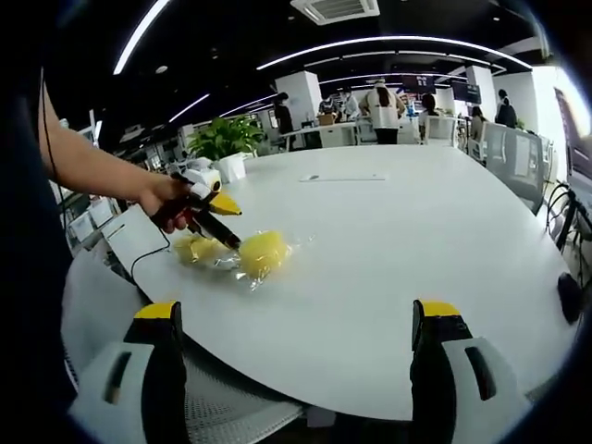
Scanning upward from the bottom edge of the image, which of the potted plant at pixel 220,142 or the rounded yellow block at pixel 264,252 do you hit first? the rounded yellow block
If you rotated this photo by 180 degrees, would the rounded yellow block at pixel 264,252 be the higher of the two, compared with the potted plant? yes
